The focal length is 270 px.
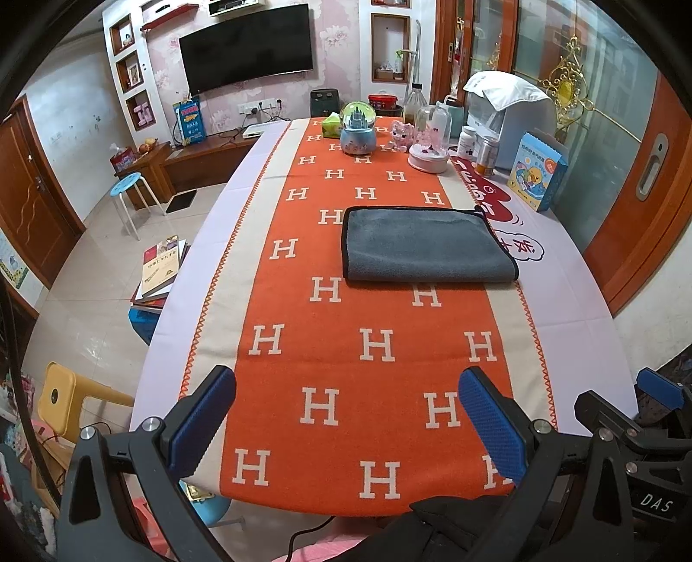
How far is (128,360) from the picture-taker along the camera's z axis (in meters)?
1.082

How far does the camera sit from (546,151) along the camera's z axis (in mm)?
423

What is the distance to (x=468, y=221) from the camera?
1.550ft

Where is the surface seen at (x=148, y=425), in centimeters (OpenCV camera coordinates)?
(-6.3, 4.3, 6.1)

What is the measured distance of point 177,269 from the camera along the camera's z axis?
0.683 metres

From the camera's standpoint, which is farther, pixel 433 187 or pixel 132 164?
pixel 132 164

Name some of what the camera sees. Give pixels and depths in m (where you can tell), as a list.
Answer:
- blue box (536, 171): 0.478 m
- yellow stool (65, 398)
- pink dome ornament (428, 147): 0.602 m
- table (562, 303): 0.371 m
- white appliance (506, 117): 0.501 m
- snow globe (358, 130): 0.615 m

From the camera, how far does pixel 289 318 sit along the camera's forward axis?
1.225ft

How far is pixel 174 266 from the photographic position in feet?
2.262

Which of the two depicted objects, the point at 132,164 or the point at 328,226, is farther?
the point at 132,164

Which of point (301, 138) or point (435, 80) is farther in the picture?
point (435, 80)

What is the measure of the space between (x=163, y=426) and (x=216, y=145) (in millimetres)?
2338

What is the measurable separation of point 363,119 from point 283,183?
0.929 ft

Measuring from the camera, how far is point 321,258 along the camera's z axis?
44.1cm

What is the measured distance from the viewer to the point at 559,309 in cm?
36.4

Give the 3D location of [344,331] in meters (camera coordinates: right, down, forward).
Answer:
(0.000, 0.053, 0.359)

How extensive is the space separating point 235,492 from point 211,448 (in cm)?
6.3

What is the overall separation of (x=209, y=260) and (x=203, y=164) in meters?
1.973
